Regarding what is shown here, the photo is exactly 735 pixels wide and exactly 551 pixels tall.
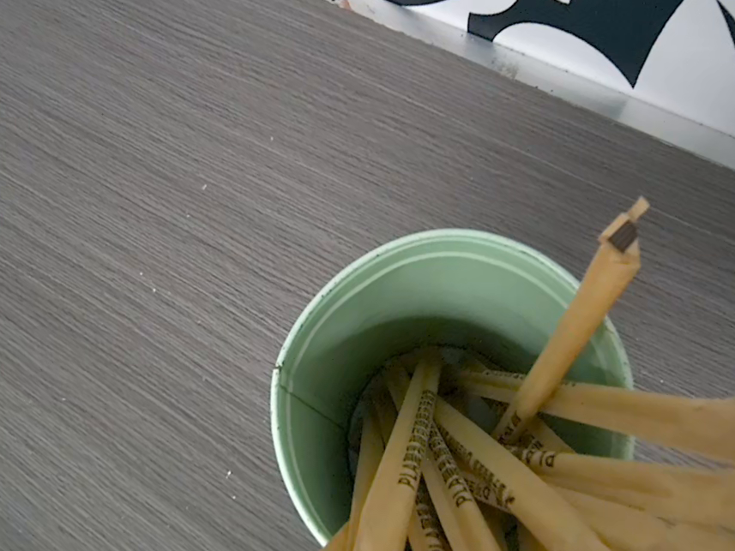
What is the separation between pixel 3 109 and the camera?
1.414ft

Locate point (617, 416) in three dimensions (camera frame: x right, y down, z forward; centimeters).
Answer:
(6.7, 3.6, 15.5)

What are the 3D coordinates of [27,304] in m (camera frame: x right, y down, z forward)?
(-0.224, 0.019, 0.374)

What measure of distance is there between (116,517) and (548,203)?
1.006 feet

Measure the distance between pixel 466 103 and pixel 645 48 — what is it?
10.9cm

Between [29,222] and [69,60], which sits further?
[69,60]

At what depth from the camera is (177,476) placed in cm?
32.4

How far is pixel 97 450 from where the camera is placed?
335 millimetres

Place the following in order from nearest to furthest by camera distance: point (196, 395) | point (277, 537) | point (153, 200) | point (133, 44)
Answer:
1. point (277, 537)
2. point (196, 395)
3. point (153, 200)
4. point (133, 44)

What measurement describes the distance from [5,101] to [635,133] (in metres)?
0.444

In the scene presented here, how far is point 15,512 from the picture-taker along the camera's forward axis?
1.081 feet

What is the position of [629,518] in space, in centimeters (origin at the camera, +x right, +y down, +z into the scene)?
(5.9, 5.2, 12.9)

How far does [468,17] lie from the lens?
41.2cm

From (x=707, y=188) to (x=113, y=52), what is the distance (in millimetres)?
414

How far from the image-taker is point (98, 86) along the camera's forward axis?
1.402 ft

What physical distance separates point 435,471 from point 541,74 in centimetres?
29.8

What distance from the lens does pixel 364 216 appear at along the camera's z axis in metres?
0.366

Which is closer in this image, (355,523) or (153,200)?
(355,523)

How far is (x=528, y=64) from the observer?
1.324 ft

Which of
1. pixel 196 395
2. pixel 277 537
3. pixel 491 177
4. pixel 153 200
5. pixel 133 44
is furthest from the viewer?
pixel 133 44

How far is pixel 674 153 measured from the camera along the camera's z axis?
35.8cm

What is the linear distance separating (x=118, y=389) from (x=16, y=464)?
0.240ft
